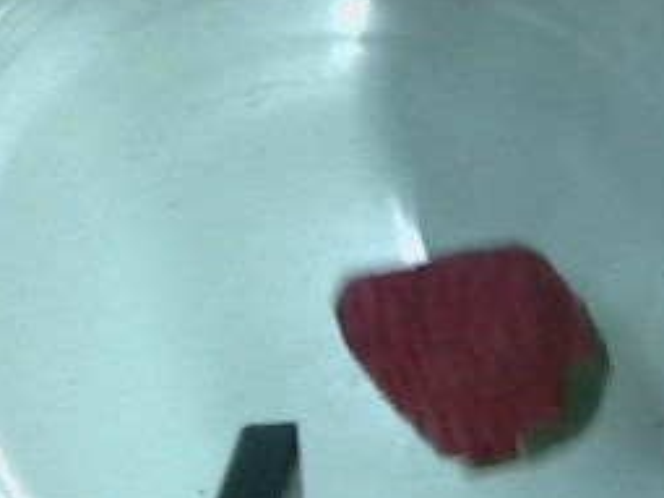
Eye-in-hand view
### To bring the red strawberry at [477, 342] to the middle of the view, should the viewport pan right or left?
Right.

### In a 1x2 grid whose cells are indexed by increasing x, which cell contains the red strawberry at [477, 342], column 1 or column 0?
Column 1.

